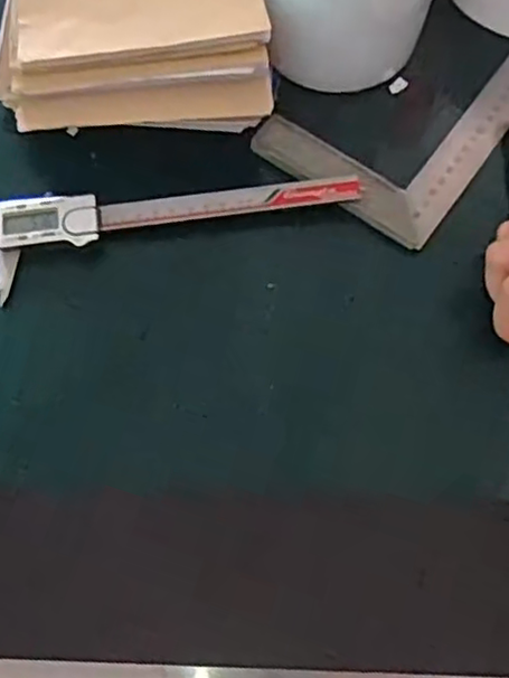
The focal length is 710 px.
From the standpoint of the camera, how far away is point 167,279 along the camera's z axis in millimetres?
428

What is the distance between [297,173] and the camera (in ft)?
1.439

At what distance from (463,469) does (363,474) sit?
54mm

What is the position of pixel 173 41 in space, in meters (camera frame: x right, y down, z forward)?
(-0.046, -0.169, 0.398)

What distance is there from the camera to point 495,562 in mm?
374

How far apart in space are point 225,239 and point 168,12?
0.448 ft

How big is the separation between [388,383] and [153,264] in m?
0.156

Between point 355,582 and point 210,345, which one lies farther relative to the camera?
point 210,345

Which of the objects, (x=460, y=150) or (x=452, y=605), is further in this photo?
(x=460, y=150)

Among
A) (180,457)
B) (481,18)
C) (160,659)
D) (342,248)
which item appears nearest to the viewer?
(160,659)

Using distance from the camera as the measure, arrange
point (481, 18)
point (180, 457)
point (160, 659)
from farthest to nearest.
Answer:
point (481, 18)
point (180, 457)
point (160, 659)

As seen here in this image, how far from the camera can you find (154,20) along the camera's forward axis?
40.7cm

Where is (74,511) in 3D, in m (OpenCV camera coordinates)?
(-0.093, 0.089, 0.365)

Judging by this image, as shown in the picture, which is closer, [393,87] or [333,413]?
[333,413]

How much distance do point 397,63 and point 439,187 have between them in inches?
3.67

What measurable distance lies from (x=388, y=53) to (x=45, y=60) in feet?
0.716

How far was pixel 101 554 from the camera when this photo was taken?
359 mm

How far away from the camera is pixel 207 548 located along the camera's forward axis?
36.8 cm

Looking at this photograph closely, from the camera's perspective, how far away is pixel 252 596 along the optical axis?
0.360 metres

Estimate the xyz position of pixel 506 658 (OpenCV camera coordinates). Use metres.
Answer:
(0.119, 0.151, 0.353)

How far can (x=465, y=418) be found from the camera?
0.410m

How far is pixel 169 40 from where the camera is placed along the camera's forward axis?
1.309ft

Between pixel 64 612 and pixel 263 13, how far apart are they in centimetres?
33.7
